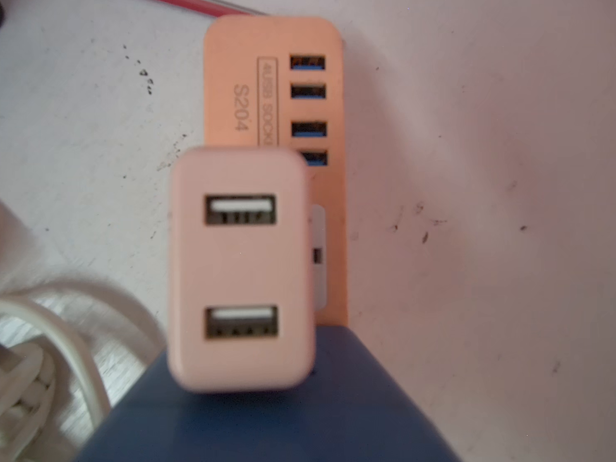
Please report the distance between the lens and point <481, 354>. 0.162 meters
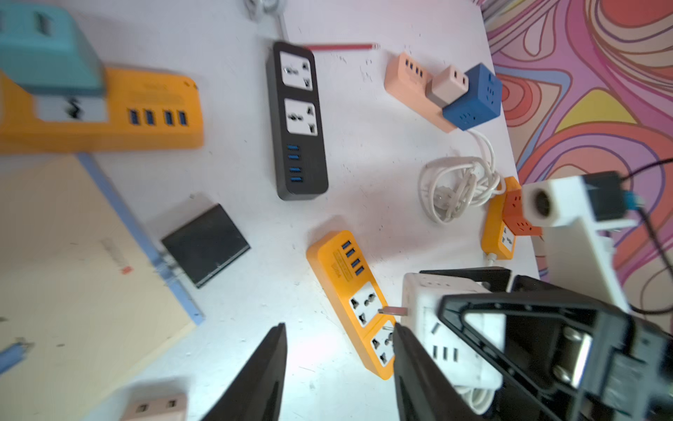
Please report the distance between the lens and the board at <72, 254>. 0.172 meters
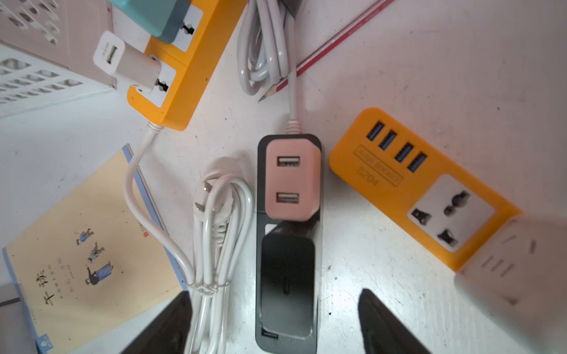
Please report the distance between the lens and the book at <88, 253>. 0.251 meters
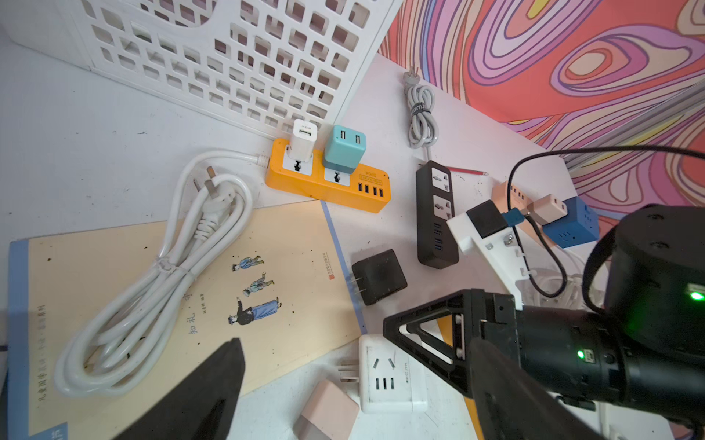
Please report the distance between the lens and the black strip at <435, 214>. 0.360 meters
